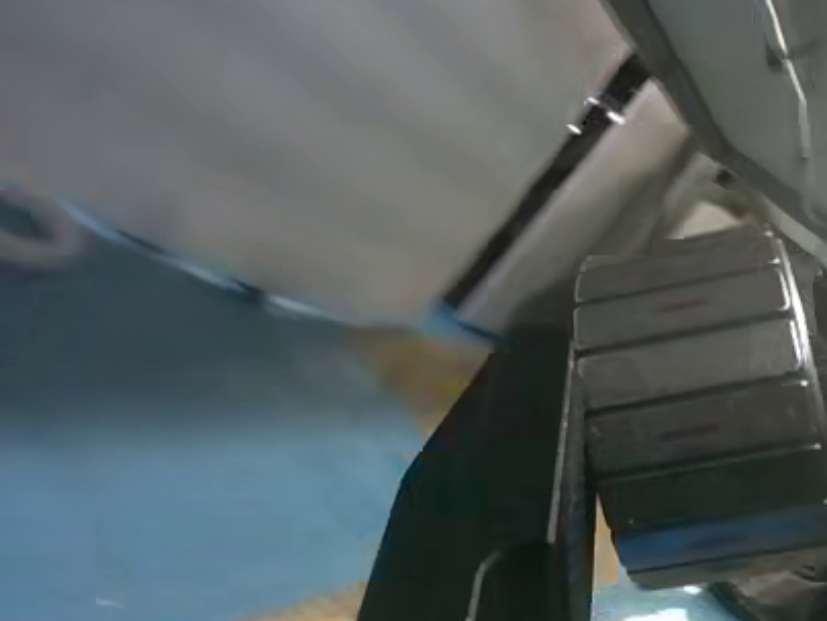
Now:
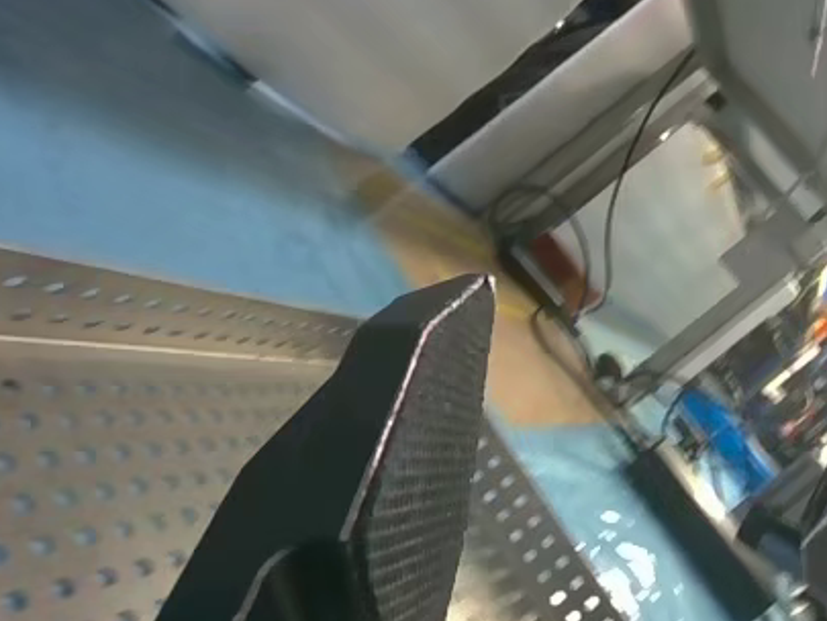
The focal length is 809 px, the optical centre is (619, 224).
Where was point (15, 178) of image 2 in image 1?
[48, 546]
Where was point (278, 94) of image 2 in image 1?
[290, 301]
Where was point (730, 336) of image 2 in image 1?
hidden
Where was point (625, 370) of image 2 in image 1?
hidden
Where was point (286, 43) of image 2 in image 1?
[294, 249]
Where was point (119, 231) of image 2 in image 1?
[158, 558]
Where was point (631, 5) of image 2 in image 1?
[620, 112]
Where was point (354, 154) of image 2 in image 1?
[380, 331]
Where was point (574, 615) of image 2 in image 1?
out of view
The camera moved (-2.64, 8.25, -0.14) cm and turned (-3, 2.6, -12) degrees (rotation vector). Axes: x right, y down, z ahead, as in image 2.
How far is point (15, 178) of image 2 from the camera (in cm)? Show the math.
Same point in image 1: (48, 546)
Lens distortion: too large to triangulate
Estimated depth: about 32.5 cm
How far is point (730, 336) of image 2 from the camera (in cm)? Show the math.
Same point in image 1: hidden, so can't triangulate
Estimated depth: about 105.1 cm
